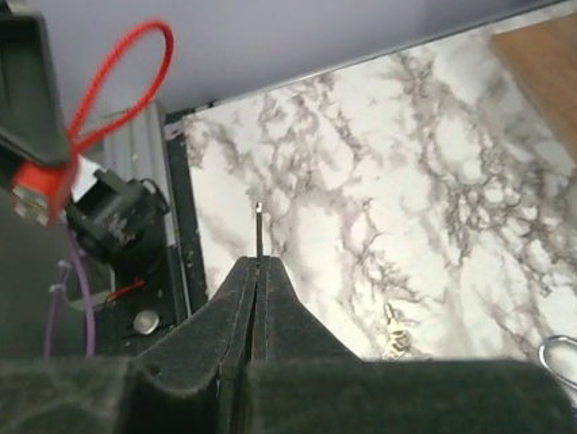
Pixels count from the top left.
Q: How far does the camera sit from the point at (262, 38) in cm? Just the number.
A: 79.7
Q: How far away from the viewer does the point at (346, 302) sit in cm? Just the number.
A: 59.4
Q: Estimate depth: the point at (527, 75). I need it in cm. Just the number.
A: 71.6
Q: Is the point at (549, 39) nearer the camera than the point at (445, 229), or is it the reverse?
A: point at (445, 229)
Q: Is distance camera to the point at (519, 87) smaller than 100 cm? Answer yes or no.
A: yes
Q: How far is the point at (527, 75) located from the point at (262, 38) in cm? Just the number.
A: 38.2
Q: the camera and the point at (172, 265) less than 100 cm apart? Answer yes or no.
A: yes
